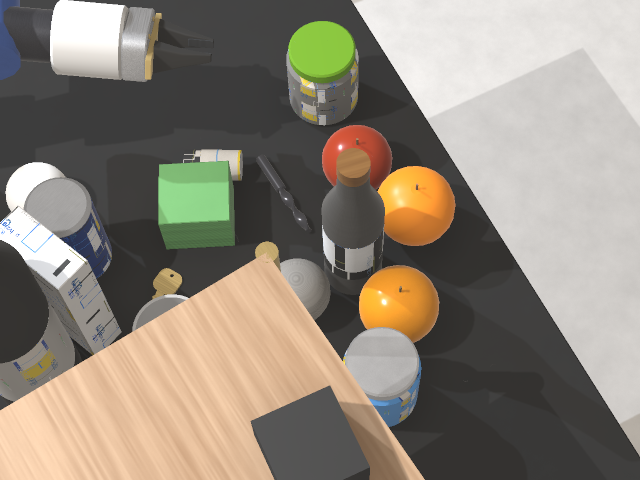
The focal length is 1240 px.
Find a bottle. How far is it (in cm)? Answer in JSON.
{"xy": [352, 225], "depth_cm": 114.3}
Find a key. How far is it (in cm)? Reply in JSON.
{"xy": [166, 282], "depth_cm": 128.8}
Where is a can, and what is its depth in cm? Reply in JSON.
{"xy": [71, 219], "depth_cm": 118.8}
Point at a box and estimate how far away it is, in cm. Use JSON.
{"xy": [63, 281], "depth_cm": 109.5}
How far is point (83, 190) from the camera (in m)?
1.202
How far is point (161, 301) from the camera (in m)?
1.196
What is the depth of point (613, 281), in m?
2.216
